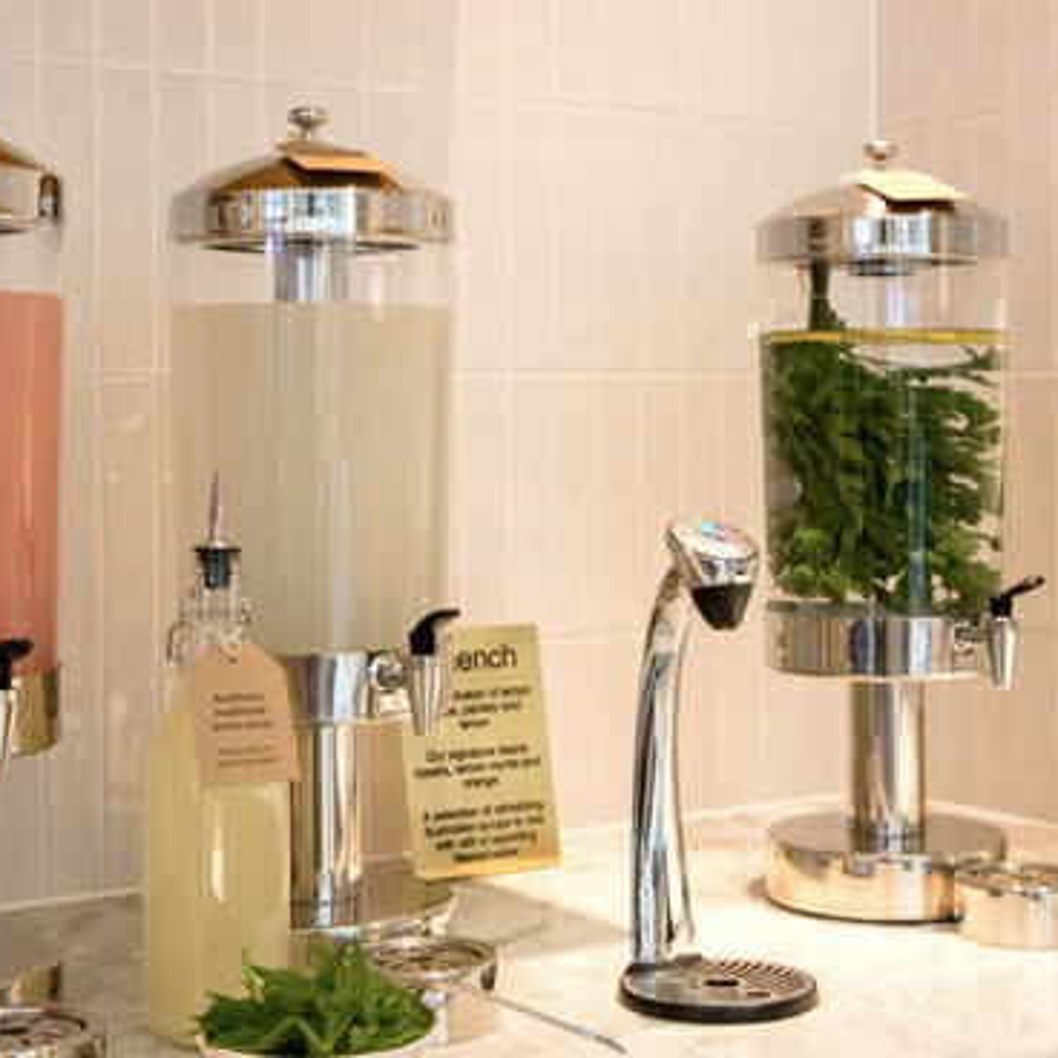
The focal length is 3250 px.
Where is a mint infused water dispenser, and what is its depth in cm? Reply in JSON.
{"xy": [886, 516], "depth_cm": 227.4}
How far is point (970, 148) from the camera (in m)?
2.692
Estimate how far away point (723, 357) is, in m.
2.675
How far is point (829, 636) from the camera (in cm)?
228.7
